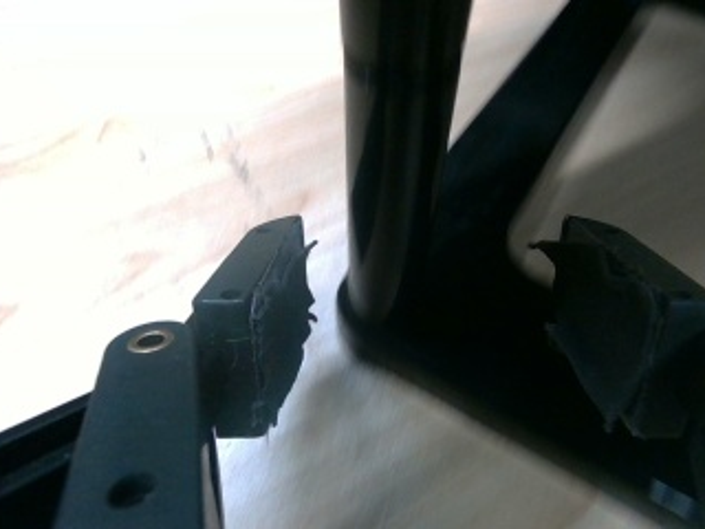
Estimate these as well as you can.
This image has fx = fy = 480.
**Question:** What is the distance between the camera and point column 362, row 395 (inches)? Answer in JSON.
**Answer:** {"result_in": 4.6}

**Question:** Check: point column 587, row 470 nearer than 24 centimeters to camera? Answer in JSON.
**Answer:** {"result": true}

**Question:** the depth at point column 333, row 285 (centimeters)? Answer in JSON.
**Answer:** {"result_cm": 13.4}

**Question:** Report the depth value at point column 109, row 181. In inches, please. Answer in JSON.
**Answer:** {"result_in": 6.2}

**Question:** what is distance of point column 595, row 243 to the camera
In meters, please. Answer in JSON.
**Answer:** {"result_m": 0.088}

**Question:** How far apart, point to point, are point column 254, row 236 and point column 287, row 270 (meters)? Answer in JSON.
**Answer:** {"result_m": 0.010}

